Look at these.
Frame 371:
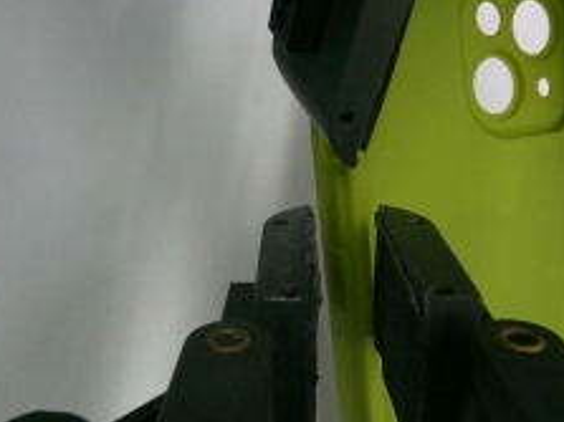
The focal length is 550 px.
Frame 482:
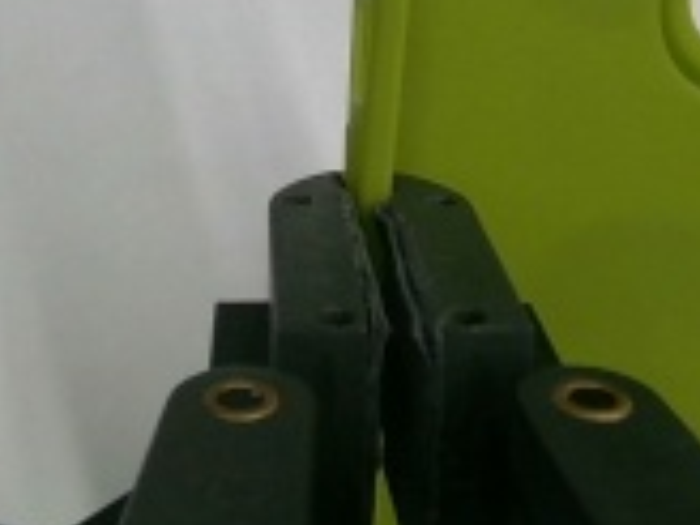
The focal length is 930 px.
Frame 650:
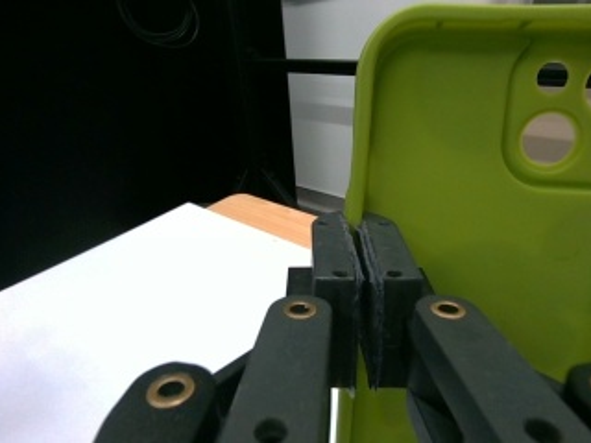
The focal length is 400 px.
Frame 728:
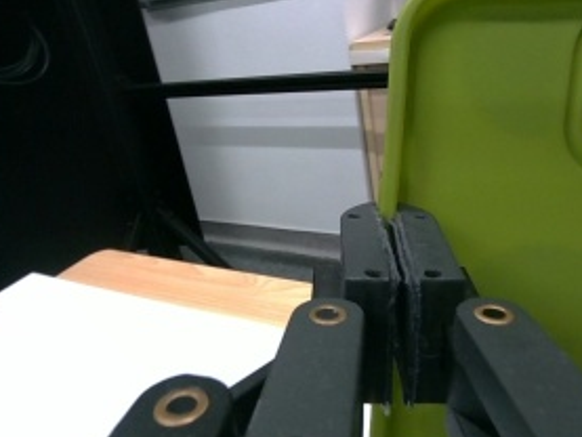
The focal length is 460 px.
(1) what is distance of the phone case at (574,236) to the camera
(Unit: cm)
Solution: Approximately 11.6 cm.
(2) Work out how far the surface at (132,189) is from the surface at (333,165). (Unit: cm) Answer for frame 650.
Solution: Approximately 81.8 cm.
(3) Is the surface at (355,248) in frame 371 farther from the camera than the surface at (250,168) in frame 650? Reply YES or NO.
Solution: NO.
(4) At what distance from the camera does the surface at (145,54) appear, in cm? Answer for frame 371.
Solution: Approximately 16.4 cm.
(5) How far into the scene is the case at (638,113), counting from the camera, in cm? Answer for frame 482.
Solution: Approximately 9.7 cm.
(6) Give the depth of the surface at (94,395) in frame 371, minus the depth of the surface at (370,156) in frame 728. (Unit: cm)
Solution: -132.6 cm.
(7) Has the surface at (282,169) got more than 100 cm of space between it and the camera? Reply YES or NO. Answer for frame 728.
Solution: YES.
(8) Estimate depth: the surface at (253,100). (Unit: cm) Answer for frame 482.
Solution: Approximately 21.0 cm.
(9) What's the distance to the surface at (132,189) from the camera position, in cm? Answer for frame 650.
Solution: Approximately 135.9 cm.
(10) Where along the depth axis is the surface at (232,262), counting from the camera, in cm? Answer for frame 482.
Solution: Approximately 19.2 cm.
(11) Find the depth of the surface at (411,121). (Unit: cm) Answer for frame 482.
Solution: Approximately 9.3 cm.
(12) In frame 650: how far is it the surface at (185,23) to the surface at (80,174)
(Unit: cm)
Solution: Approximately 60.3 cm.
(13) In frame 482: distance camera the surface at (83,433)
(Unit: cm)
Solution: Approximately 16.5 cm.
